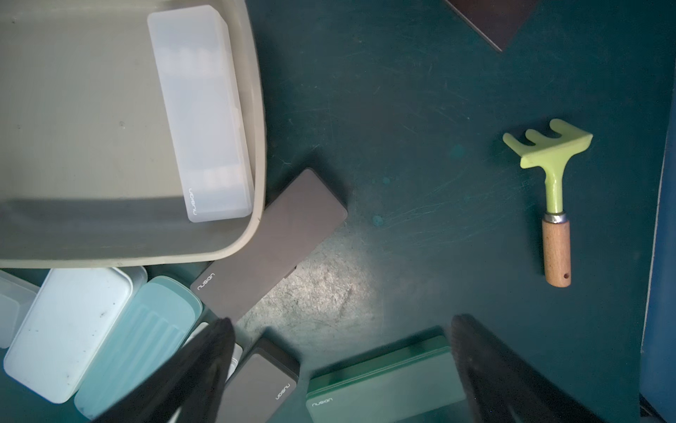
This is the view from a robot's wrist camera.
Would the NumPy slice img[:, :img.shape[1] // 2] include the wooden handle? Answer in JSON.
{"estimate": "no"}
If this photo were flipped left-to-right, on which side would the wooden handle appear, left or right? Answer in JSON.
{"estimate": "left"}
